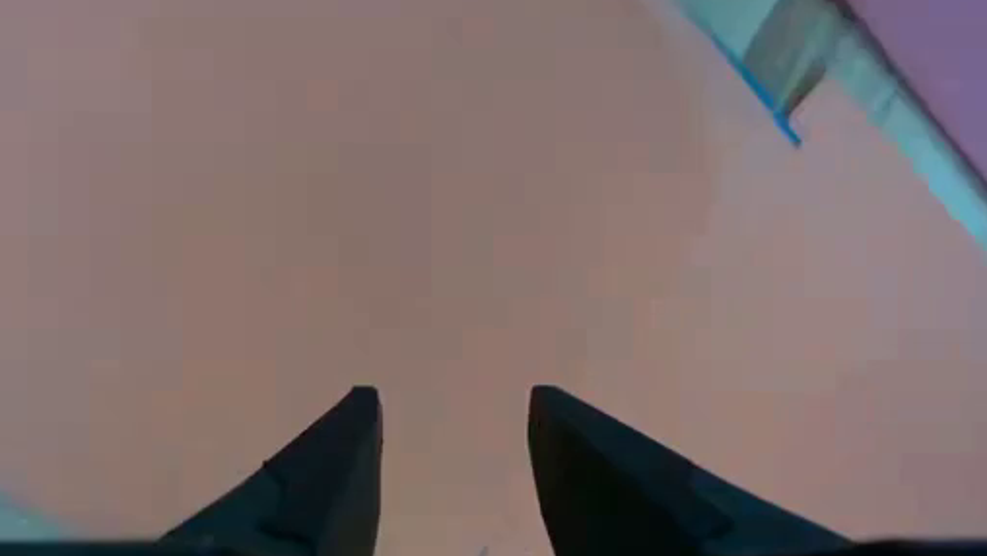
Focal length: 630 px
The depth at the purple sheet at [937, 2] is 0.210m.
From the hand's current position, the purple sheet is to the right.
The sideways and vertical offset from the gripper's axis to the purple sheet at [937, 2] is 0.169m to the right and 0.082m up.
